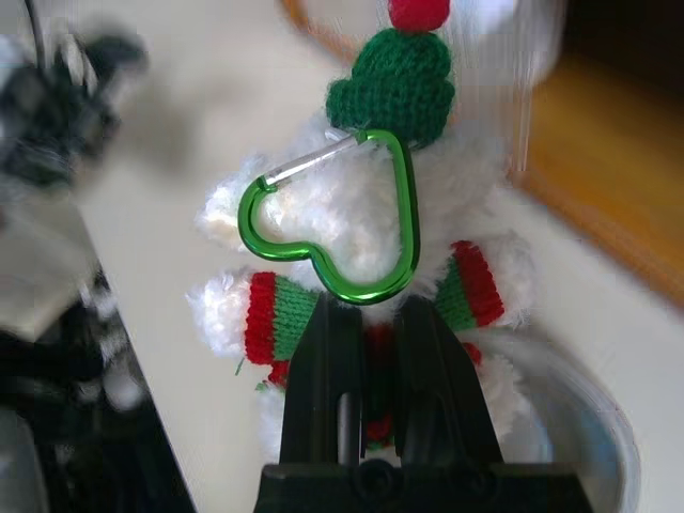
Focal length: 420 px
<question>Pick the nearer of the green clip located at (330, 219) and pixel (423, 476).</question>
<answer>pixel (423, 476)</answer>
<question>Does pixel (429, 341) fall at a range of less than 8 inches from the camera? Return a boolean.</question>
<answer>true</answer>
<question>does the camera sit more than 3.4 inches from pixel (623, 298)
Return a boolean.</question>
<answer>true</answer>
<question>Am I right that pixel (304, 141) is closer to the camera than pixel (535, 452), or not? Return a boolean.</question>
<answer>true</answer>
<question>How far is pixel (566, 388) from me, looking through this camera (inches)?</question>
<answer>approx. 8.0 inches</answer>
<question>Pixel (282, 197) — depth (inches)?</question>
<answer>approx. 3.8 inches</answer>
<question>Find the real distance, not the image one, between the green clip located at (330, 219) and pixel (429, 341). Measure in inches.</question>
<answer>approx. 1.3 inches</answer>
